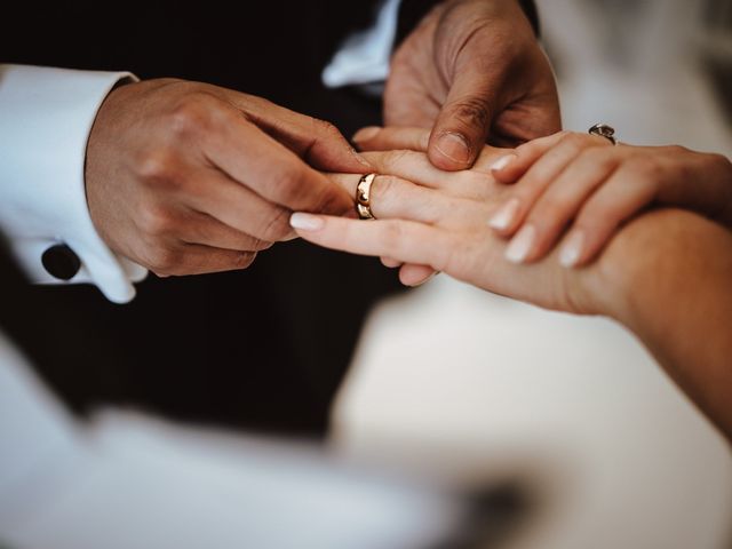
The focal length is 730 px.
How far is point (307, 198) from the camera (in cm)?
28.1
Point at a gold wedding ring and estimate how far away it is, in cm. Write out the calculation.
Location: (364, 197)
Edge pixels: (363, 219), (366, 174)
Span in pixels = sqrt((366 - 363)^2 + (219 - 174)^2) = 45 px
True span: about 1.9 cm
Distance from the camera = focal length * true span / span in pixels = 730 * 1.9 / 45 = 30.8 cm
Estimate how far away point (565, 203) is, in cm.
26.7
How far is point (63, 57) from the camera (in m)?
0.330
